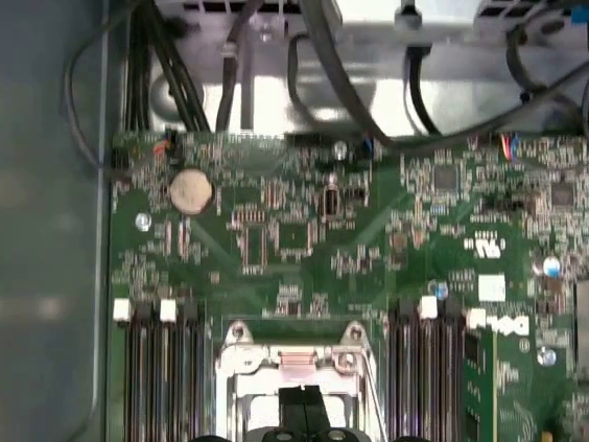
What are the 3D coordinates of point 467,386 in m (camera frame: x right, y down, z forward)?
(0.077, 0.074, 0.185)

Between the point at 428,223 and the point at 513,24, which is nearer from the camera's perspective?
the point at 428,223

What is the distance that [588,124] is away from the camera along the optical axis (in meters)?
0.205

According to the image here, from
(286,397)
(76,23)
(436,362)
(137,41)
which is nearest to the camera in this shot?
(286,397)

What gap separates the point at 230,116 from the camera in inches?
8.59

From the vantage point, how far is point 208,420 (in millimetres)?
190

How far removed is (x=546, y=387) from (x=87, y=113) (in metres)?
0.248

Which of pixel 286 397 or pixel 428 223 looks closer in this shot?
pixel 286 397

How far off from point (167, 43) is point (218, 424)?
189mm

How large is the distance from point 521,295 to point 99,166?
0.204 m

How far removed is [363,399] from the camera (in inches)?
7.60

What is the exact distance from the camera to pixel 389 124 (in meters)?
0.219

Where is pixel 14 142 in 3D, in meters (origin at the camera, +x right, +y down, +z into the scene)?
(-0.090, -0.025, 0.129)

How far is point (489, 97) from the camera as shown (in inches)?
8.77

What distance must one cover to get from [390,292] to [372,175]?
5.7 centimetres

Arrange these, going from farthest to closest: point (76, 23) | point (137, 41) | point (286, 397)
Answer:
point (137, 41)
point (76, 23)
point (286, 397)

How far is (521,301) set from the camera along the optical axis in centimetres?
20.2

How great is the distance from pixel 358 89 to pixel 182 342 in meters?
0.155

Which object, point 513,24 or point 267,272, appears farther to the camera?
point 513,24

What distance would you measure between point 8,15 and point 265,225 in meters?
0.124

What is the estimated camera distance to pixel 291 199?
20.1cm

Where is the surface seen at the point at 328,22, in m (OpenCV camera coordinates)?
(0.011, -0.063, 0.134)

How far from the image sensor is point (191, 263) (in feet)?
0.644
